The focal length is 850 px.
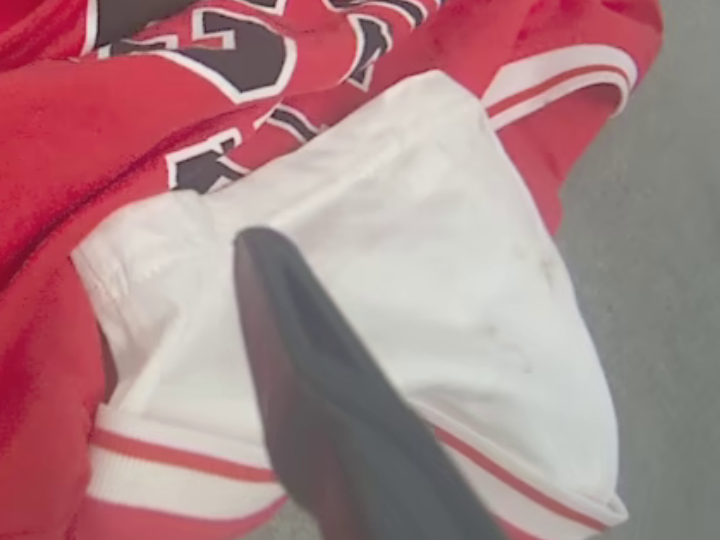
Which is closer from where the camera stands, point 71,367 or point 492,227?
point 71,367

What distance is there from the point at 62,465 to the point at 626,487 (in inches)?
8.12

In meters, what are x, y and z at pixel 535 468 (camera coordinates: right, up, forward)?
(0.040, -0.048, 0.235)

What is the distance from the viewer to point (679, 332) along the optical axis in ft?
1.155

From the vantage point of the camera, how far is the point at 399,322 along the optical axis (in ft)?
0.711

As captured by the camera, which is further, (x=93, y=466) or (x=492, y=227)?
(x=492, y=227)

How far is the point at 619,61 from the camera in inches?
12.67

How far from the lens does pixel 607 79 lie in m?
0.319

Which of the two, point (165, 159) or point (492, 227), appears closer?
point (165, 159)

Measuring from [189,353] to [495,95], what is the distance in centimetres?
15.5

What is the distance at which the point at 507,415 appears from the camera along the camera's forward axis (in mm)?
226

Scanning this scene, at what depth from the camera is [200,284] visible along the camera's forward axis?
193mm

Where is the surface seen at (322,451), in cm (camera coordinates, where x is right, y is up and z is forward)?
(-0.4, -1.7, 8.2)

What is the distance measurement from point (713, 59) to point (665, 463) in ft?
0.639

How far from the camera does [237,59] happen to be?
205mm

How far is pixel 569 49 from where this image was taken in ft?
1.028

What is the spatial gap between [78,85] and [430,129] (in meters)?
0.105

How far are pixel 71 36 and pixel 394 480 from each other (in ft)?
0.535

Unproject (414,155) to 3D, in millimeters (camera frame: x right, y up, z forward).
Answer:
(14, 31, 243)

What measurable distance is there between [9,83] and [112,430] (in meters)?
0.078

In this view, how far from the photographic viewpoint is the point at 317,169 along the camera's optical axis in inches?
9.11
